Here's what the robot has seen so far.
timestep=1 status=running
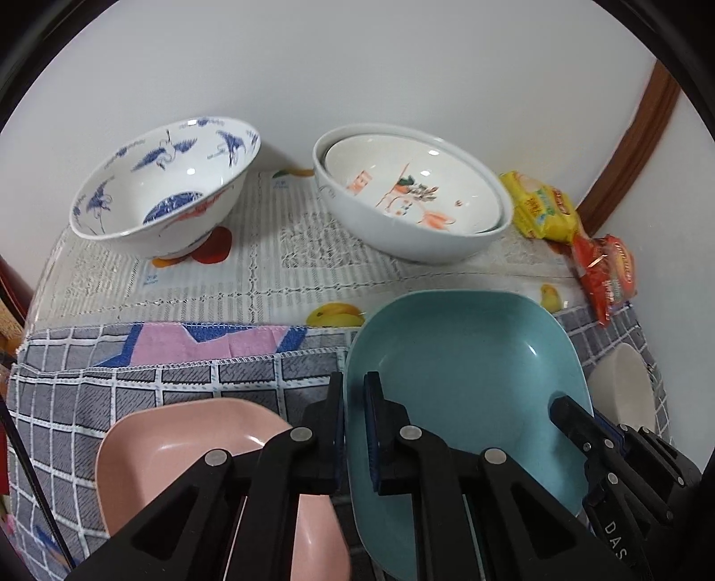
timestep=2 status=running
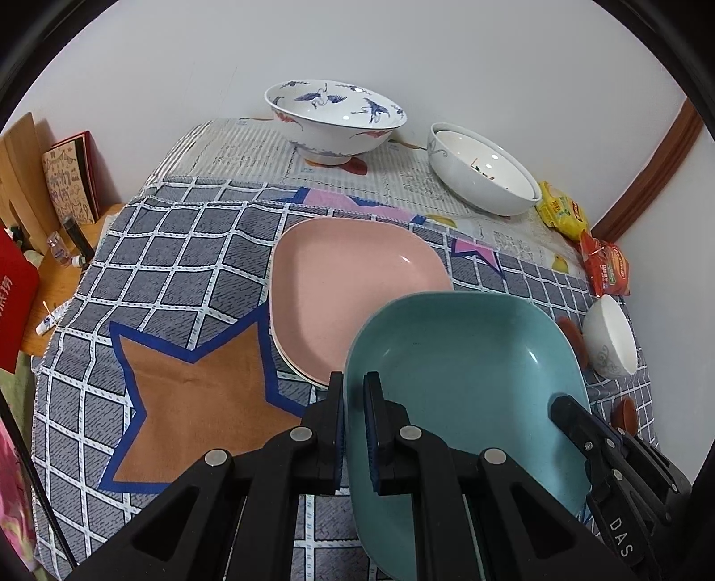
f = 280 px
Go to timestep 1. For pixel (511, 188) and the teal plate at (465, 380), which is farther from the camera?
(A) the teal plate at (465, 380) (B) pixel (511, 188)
B
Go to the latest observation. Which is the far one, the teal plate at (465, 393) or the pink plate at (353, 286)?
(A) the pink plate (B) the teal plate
A
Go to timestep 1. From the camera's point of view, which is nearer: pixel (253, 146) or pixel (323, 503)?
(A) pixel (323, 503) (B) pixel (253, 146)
A
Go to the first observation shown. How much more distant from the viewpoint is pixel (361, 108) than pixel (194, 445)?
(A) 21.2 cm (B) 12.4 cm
B
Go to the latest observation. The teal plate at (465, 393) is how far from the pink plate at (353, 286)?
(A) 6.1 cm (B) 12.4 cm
B
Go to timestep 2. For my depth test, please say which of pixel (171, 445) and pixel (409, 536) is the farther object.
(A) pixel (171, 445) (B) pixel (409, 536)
A
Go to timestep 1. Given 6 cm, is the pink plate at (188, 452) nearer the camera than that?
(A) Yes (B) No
B
